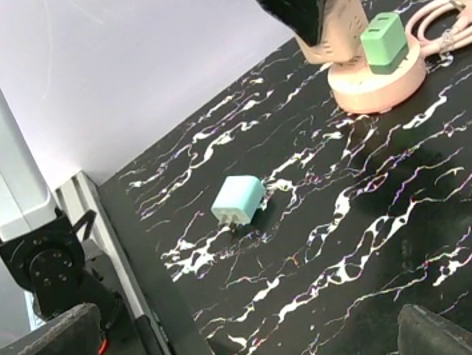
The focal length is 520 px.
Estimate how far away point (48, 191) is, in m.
0.432
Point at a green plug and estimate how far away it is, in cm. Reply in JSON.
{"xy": [383, 39], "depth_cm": 49.6}
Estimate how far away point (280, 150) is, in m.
0.582
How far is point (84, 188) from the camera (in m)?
0.733
